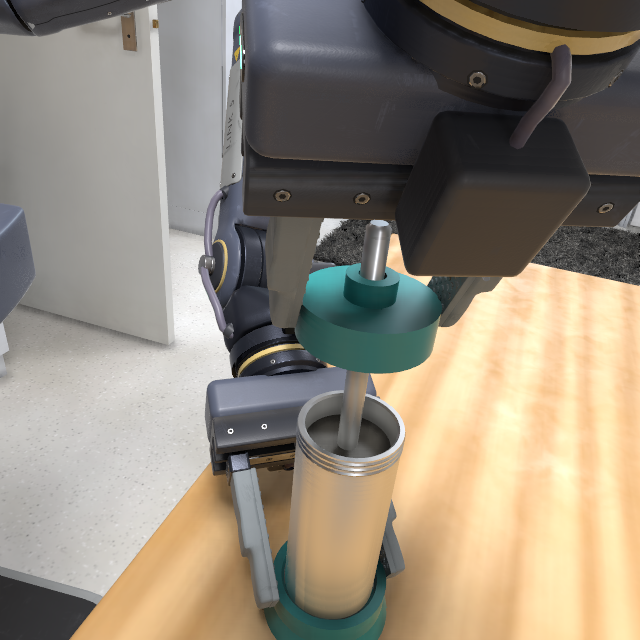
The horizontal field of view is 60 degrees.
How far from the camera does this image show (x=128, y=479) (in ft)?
4.609

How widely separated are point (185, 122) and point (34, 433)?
162.8 cm

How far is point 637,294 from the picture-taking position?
29.90 inches

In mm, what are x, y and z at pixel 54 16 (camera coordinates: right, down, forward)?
(-219, -250, 457)

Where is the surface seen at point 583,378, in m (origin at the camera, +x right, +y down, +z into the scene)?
(0.270, 0.060, 0.567)

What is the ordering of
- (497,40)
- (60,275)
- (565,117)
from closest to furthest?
(497,40), (565,117), (60,275)

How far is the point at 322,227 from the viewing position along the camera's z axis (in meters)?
3.080

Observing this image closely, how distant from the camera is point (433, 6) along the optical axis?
0.102 m

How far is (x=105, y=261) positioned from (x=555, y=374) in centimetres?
161.8

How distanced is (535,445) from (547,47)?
426mm

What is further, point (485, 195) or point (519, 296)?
point (519, 296)

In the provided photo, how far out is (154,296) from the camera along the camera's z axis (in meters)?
1.848

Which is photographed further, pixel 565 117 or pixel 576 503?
pixel 576 503

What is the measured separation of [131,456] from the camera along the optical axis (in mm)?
1474

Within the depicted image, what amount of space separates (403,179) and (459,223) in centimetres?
2.5

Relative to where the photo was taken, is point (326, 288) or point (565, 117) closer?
point (565, 117)

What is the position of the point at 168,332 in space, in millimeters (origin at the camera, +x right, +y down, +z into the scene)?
(-521, 43, 1905)

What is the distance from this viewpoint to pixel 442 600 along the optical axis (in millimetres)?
340

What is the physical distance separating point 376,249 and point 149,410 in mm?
1547

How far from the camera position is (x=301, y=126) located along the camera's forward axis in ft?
0.395

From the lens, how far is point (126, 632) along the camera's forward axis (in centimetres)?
30.7

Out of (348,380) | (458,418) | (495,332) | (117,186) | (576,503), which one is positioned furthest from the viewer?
(117,186)
